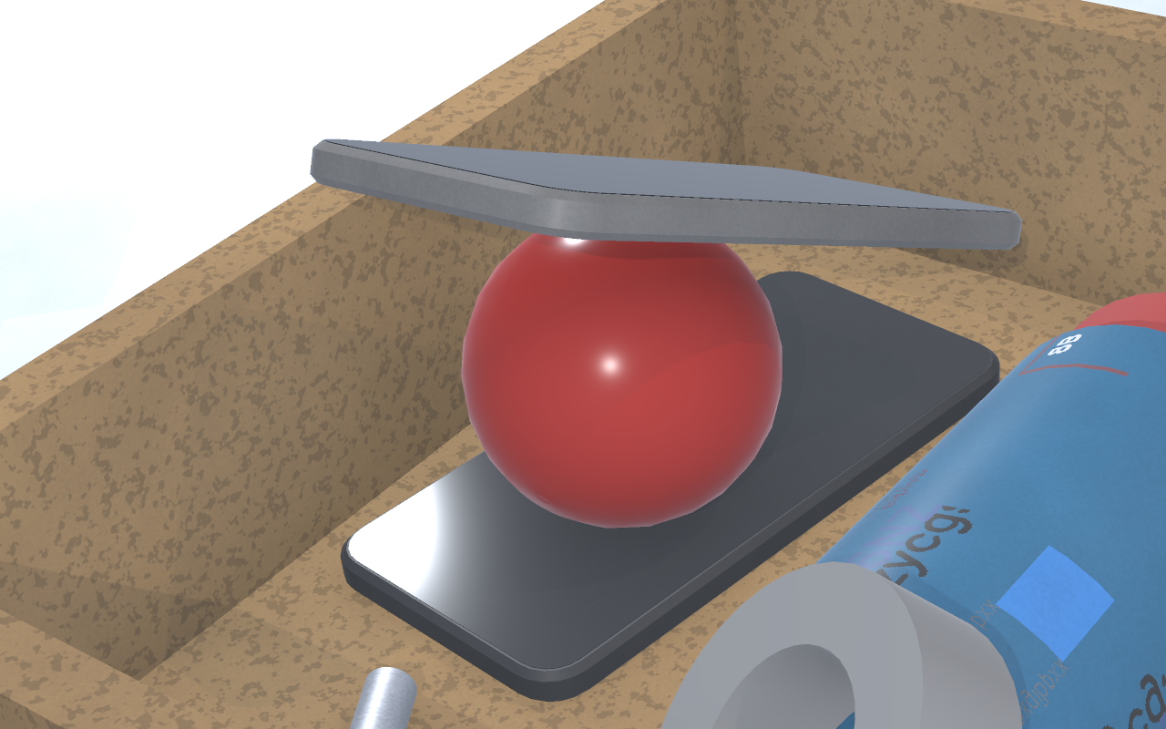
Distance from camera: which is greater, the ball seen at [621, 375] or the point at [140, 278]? the point at [140, 278]
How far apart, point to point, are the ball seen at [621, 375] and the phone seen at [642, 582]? 50 millimeters
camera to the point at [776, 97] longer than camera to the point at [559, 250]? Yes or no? yes
